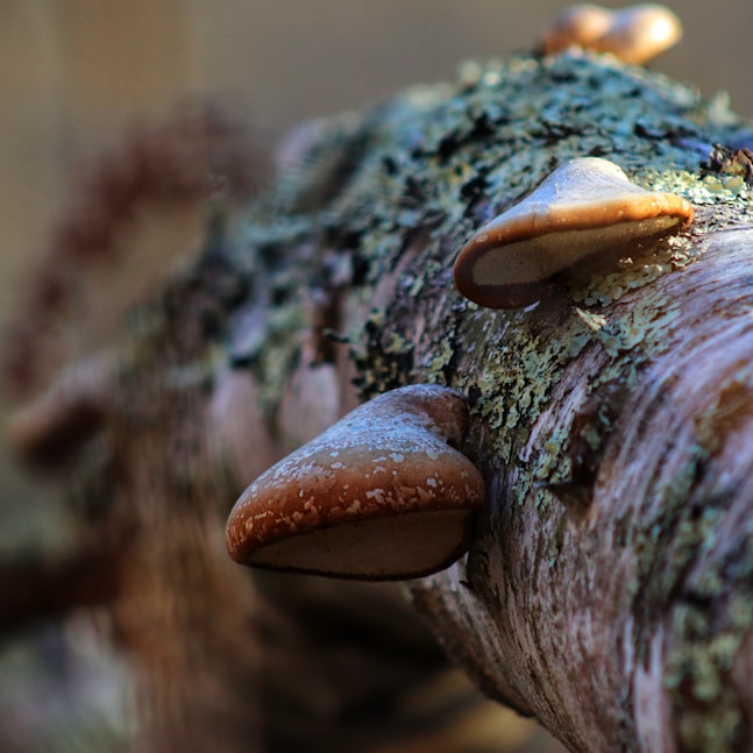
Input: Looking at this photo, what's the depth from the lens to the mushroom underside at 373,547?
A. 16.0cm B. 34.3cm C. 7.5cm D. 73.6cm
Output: B. 34.3cm
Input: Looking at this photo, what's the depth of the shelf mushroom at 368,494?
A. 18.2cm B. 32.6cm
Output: B. 32.6cm
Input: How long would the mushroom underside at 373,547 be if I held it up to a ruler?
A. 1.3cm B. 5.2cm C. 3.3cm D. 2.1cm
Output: B. 5.2cm
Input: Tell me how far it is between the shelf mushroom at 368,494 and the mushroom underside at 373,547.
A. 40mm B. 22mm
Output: B. 22mm
